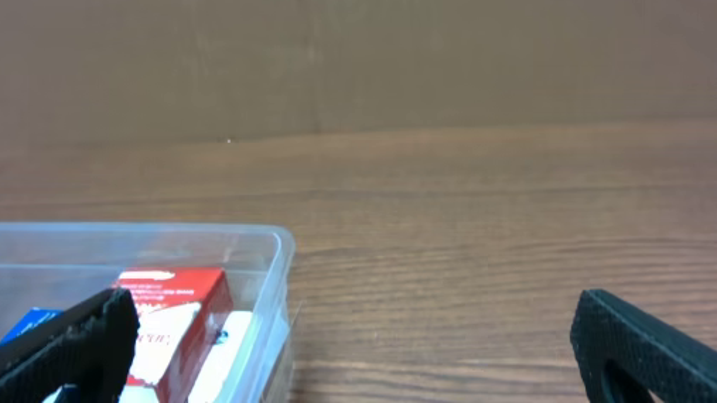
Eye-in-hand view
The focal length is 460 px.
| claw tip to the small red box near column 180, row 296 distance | 21 cm |
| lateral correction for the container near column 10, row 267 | left |
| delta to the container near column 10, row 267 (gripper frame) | 24 cm left / 14 cm down / 18 cm forward |
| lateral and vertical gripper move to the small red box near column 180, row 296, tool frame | 10 cm left / 12 cm down |
